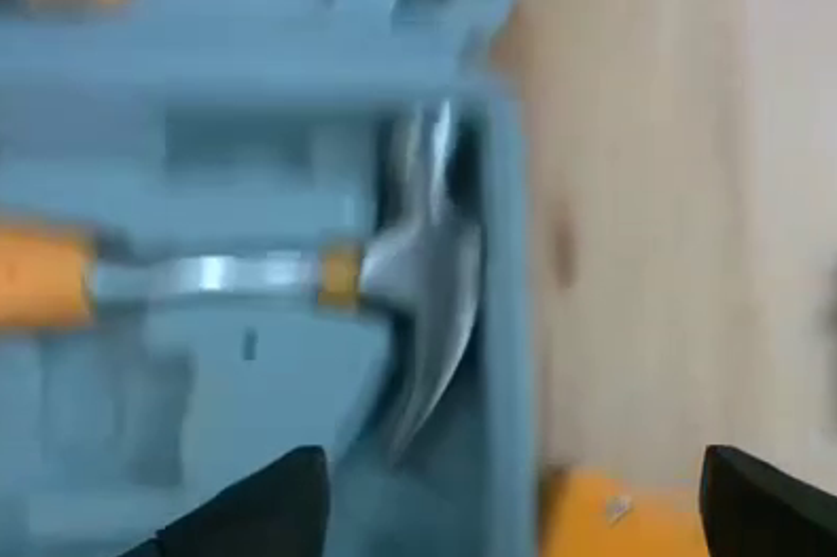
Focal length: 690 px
what sideways move puts the gripper in line with the tool case at pixel (x=170, y=117)? A rough figure will do. Answer in a sentence.
Answer: I need to move sideways to line up with the tool case at pixel (x=170, y=117), and the move is 8 centimeters left.
If we only count the gripper's forward direction, how far is the tool case at pixel (x=170, y=117) from the fingertips? A rough figure will do. Answer in a sentence.
Answer: Looking down the gripper's axis, the fingertips are behind the tool case at pixel (x=170, y=117) by 6 centimeters.
In the wrist camera's image, what's the vertical gap between the tool case at pixel (x=170, y=117) and the gripper's pointing direction? A rough figure will do. Answer in a sentence.
Answer: In the eye-in-hand camera, the up/down gap between the gripper's aim and the tool case at pixel (x=170, y=117) is 5 centimeters up.
